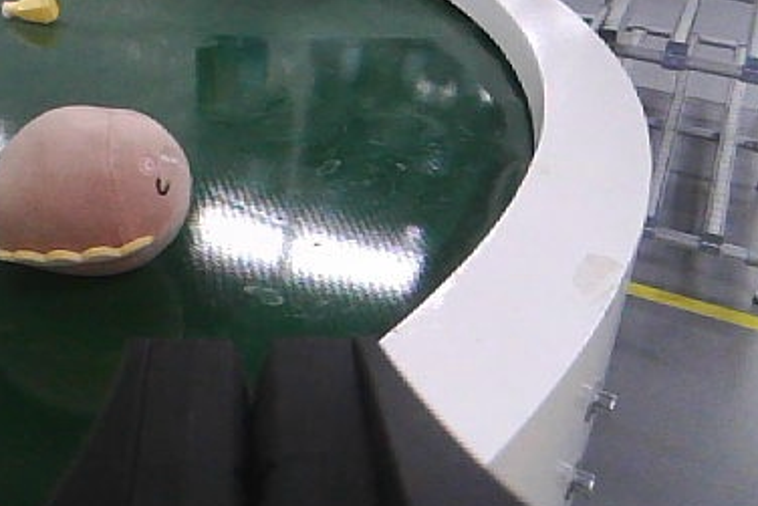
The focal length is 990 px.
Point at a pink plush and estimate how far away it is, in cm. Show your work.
Pixel: (87, 192)
Edge pixels: (80, 275), (94, 108)
Apparent size = √((94 - 80)² + (275 - 108)²) = 168 px
Physical size ≈ 7.4 cm
Depth = focal length × physical size / apparent size = 990 × 7.4 / 168 = 43.6 cm
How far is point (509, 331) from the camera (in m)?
0.372
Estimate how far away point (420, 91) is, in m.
0.715
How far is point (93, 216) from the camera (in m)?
0.424
